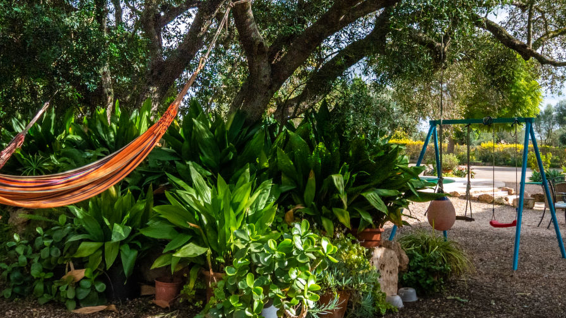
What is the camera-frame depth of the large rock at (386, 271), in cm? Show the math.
Edges: (382, 246), (389, 297)
Real size across the line of sight: about 35.1 cm
Size in the image = sqrt((389 - 382)^2 + (297 - 246)^2) = 51 px
Focal length: about 620 px
Depth = focal length * real size / size in the image = 620 * 35.1 / 51 = 426.7 cm
